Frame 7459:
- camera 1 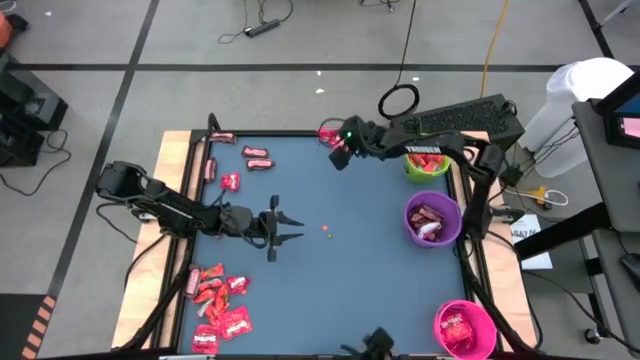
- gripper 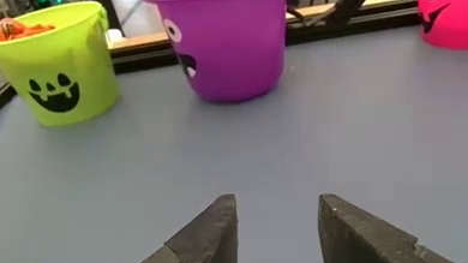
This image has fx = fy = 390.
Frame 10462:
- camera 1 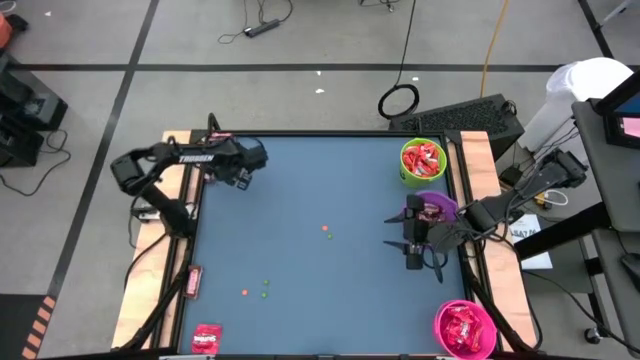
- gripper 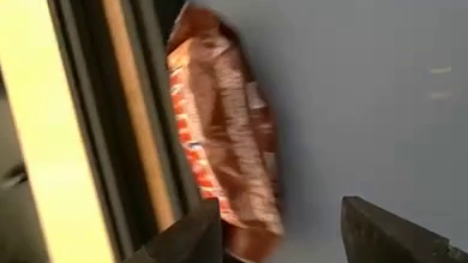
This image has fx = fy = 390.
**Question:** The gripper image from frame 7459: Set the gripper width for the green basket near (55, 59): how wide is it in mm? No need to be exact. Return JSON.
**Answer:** {"answer_mm": 120}

